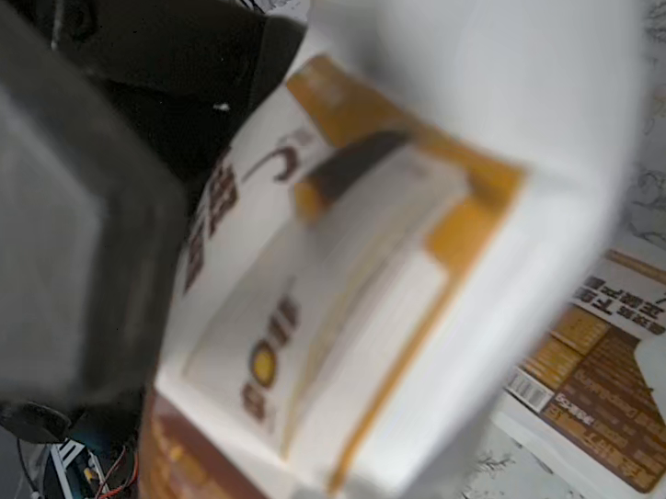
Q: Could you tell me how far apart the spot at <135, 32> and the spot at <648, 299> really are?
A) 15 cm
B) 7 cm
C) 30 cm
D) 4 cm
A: C
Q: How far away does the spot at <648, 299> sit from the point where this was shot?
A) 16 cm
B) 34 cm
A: B
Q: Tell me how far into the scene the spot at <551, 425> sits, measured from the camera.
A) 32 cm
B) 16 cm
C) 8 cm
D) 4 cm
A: A
